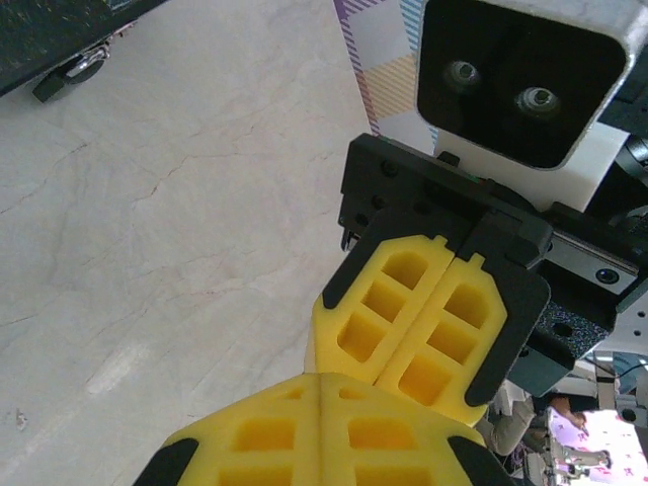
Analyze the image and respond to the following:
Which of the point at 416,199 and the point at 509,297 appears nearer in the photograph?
the point at 509,297

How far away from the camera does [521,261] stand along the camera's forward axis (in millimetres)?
109

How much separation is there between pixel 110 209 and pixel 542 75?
0.831 feet

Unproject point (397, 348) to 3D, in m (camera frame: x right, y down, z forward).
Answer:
(0.020, 0.027, 0.101)

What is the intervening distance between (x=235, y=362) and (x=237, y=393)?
0.084 feet

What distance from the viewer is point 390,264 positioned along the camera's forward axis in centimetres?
11.5

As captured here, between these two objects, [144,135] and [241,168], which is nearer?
[144,135]

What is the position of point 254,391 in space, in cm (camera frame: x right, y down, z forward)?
(-5.7, 13.2, 35.7)

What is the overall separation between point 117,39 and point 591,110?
0.298m

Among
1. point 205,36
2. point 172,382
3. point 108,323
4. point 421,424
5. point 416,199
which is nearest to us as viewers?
point 421,424

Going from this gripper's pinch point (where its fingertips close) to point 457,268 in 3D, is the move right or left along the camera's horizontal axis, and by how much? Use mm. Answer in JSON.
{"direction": "right", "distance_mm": 37}

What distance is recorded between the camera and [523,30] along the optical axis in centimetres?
7.9

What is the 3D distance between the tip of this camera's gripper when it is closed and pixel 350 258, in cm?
3.9

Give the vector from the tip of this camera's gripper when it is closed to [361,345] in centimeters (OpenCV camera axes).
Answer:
(1.1, -0.7, 1.6)

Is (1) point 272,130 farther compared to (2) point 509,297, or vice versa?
(1) point 272,130

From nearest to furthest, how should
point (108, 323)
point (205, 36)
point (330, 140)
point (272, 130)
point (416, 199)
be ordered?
point (416, 199) < point (108, 323) < point (205, 36) < point (272, 130) < point (330, 140)

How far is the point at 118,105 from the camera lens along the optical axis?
27.1 centimetres

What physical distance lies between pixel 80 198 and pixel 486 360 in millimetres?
243

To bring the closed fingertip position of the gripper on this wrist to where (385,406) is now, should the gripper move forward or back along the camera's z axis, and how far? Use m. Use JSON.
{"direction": "back", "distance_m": 0.020}

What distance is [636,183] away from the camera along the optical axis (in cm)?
16.2

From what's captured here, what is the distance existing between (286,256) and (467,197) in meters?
0.309

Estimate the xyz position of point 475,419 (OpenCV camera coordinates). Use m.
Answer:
(0.037, 0.041, 0.093)

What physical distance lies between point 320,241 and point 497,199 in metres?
0.363

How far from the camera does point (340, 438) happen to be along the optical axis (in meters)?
0.063

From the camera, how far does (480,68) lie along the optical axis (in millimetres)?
92

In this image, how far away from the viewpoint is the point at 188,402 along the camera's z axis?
11.59 inches

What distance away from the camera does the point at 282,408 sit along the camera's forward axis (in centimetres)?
7.3
